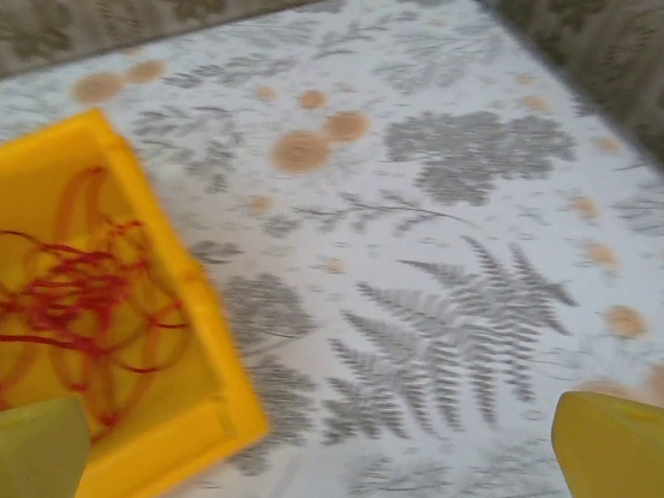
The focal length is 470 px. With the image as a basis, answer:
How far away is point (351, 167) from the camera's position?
31.8cm

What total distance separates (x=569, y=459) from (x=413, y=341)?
0.161 metres

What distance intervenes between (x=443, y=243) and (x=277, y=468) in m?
0.156

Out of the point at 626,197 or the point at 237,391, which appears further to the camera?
the point at 626,197

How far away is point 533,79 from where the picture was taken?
36.7 centimetres

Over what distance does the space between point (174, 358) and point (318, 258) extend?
9.8 cm

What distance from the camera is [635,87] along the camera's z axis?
0.378 meters

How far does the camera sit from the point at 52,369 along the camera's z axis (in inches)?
9.41

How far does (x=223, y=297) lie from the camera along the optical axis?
266mm

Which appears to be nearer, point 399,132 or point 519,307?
point 519,307

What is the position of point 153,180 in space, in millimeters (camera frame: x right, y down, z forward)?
(-122, -47, 313)

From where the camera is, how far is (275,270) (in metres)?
0.275

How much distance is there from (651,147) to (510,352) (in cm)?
25.2

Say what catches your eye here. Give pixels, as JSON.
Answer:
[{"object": "yellow bin", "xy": [204, 355]}]

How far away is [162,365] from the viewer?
0.791ft

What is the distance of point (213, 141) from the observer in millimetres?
333

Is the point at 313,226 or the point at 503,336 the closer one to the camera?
the point at 503,336

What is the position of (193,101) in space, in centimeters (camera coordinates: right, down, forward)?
(-10.7, -11.4, 35.6)
